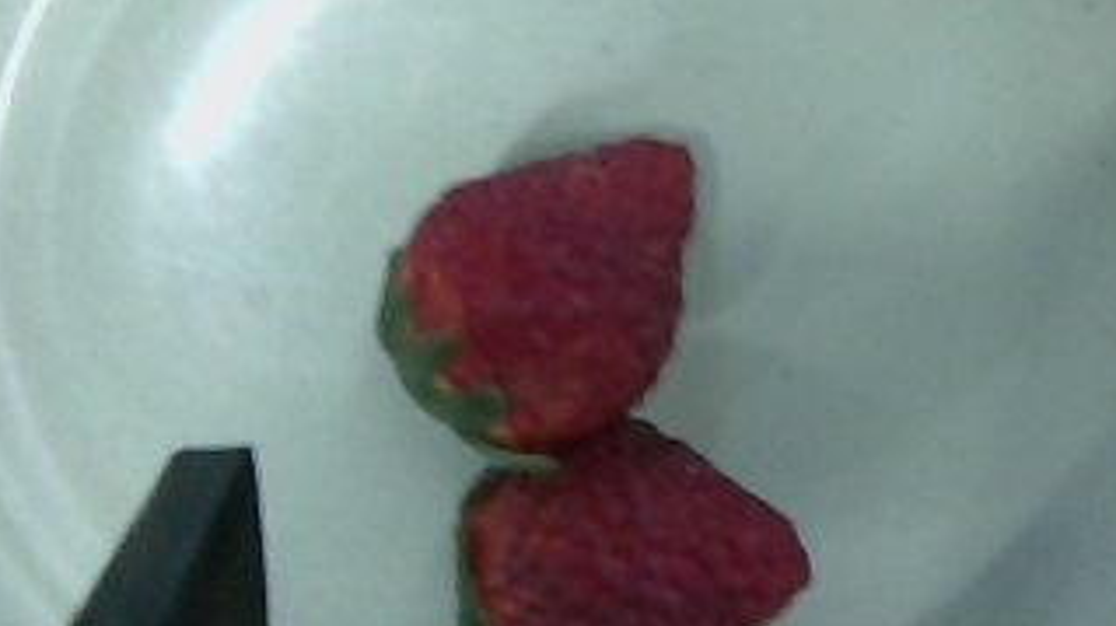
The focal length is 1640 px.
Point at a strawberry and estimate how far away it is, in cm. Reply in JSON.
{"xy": [620, 561], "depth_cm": 17.3}
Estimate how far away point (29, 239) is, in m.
0.197
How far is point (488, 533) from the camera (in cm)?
18.0
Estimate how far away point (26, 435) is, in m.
0.205
